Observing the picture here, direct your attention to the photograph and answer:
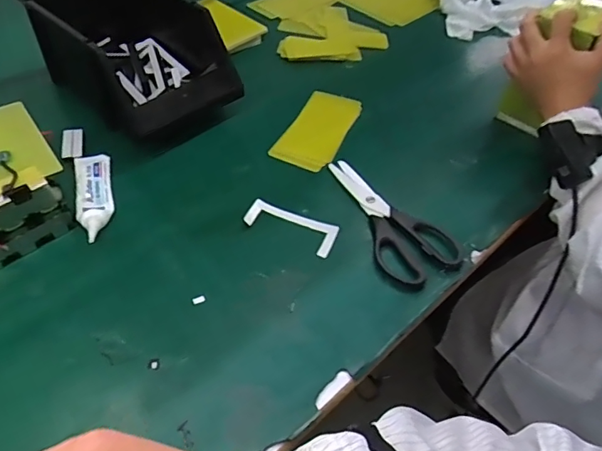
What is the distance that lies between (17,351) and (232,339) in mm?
183

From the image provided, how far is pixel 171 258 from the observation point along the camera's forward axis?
0.482 m

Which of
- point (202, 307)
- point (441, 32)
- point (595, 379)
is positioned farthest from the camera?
point (441, 32)

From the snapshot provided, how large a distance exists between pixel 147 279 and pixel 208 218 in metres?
0.091

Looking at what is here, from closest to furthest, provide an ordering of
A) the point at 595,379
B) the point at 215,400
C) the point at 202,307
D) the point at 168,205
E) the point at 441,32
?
the point at 215,400 < the point at 202,307 < the point at 168,205 < the point at 595,379 < the point at 441,32

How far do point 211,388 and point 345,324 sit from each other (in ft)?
0.435

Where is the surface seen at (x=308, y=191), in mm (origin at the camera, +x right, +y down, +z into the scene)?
(8, -38, 553)

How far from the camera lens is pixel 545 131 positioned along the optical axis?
1.713ft

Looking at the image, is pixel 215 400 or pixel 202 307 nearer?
pixel 215 400

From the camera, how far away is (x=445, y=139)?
657 millimetres

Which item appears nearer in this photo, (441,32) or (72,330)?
(72,330)

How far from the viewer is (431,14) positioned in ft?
2.646

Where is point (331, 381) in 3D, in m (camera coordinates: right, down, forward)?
(0.026, 0.132, 0.418)

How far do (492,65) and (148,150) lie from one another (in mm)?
524

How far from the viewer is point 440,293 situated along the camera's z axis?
47.5cm

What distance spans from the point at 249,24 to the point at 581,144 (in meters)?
0.492

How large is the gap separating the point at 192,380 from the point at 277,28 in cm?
58.5

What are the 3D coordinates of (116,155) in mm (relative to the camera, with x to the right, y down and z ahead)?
(-216, -82, 575)

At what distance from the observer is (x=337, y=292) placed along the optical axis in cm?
47.7

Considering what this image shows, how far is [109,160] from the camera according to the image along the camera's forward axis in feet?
1.853

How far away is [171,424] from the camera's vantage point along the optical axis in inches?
15.36

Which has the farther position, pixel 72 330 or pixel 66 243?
pixel 66 243

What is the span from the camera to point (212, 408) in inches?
15.65
